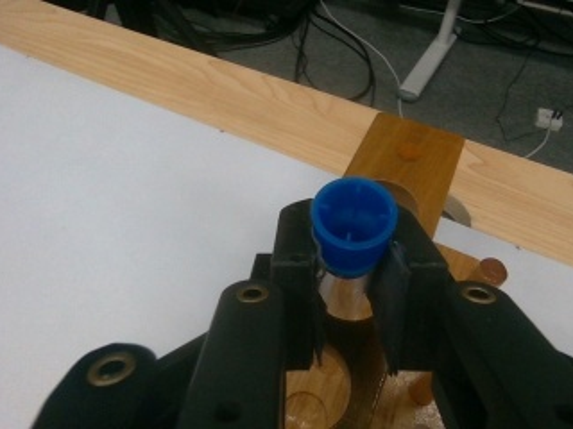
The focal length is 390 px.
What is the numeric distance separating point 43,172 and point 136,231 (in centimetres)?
8.4

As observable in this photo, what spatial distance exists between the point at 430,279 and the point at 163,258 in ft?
0.563

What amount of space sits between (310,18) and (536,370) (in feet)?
5.834

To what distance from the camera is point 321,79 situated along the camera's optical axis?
136.6cm

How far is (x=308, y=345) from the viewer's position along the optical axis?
0.257 ft

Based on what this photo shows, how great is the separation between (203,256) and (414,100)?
4.032 feet

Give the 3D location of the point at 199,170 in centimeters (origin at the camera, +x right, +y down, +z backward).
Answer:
(-5.5, -2.8, -25.2)

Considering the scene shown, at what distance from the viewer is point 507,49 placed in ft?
4.738

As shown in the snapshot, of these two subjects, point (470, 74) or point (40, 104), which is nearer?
point (40, 104)

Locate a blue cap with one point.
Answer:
[355, 224]

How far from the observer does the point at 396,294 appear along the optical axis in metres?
0.075

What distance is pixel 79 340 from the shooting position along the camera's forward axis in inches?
7.44

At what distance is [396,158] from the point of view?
137 mm

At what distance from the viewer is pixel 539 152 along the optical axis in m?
1.126

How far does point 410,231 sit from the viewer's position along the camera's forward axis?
8.4 centimetres

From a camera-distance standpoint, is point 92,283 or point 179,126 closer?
point 92,283

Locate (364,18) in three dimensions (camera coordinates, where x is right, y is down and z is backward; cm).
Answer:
(32.7, -82.0, -160.6)

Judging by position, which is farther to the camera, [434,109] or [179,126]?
[434,109]
